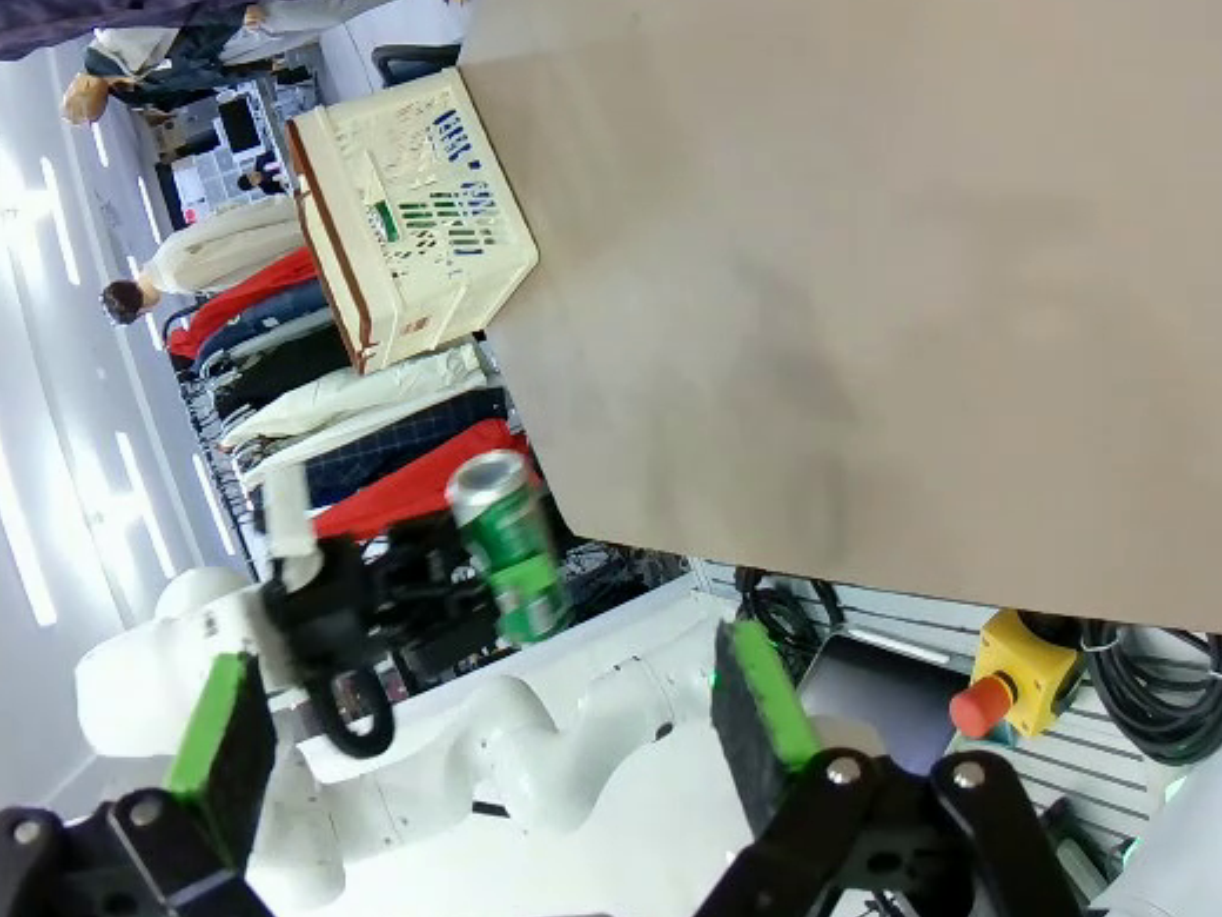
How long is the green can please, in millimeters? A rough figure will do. My estimate is 129 millimetres.
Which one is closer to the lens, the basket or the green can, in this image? The green can, by the look of it.
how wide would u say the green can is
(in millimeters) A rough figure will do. The green can: about 51 millimetres.
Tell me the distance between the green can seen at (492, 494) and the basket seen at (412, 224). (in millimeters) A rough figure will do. ~438 millimetres
